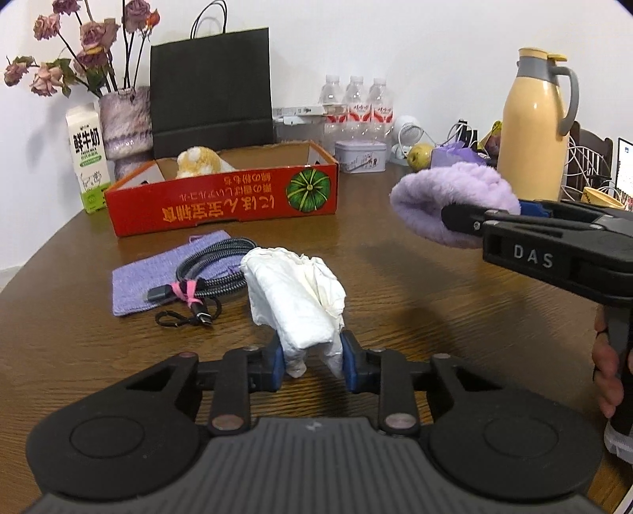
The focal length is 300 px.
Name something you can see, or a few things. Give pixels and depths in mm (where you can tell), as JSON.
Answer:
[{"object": "coiled braided cable", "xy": [213, 272]}, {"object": "purple knit cloth", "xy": [146, 276], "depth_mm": 263}, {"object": "red cardboard box", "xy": [222, 206], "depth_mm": 365}, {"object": "yellow plush toy", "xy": [197, 162], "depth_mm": 371}, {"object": "white crumpled cloth", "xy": [292, 297], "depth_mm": 131}]

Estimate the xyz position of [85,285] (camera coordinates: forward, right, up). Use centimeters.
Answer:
(25.9, -25.9, -2.4)

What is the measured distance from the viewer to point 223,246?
0.289m

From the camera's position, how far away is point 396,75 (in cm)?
64.0

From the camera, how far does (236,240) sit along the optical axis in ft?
0.946

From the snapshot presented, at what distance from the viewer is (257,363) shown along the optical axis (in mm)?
98

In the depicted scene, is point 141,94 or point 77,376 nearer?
point 77,376

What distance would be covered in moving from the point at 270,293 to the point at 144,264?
22.1 centimetres

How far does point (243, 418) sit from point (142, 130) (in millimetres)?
630

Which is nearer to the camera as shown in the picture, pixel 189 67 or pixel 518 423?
pixel 518 423

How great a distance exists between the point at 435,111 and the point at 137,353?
0.869 metres

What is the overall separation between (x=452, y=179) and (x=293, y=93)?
0.592 meters

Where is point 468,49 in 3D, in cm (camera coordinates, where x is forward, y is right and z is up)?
(61.8, 45.9, 64.2)

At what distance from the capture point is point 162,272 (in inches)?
10.70

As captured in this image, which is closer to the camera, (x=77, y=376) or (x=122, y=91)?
(x=77, y=376)

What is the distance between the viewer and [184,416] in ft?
0.190

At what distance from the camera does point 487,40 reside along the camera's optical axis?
1.979ft

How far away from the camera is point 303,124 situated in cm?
56.6
